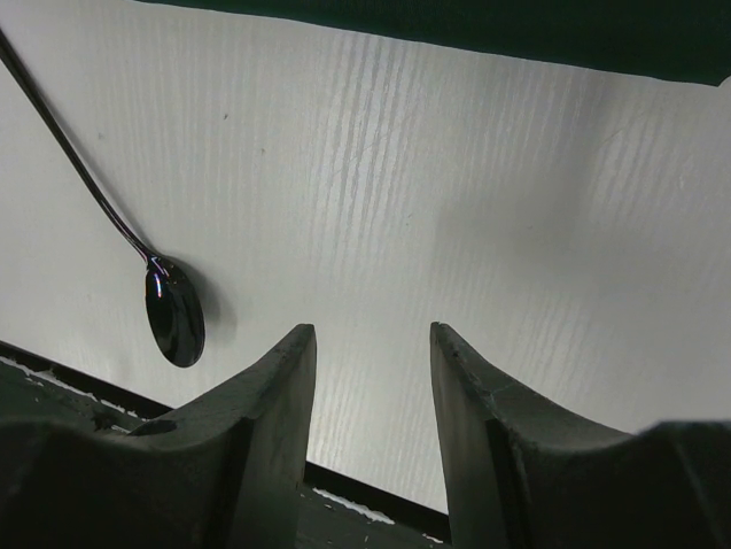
Need depth of the spot at pixel (294,124) from the camera. Use cm.

Its depth is about 19.6 centimeters.

Which sits further from the lens, the spot at pixel (272,339) or the spot at pixel (516,416)?

It's the spot at pixel (272,339).

Which has the larger distance to the camera, the spot at pixel (155,339) or the spot at pixel (225,184)?

That's the spot at pixel (155,339).

what is distance of the spot at pixel (263,340) to the camera
Use cm.

It's roughly 24.7 centimeters from the lens.

Distance of the spot at pixel (687,267) from the lens (cm)?

Roughly 16.6 centimeters.

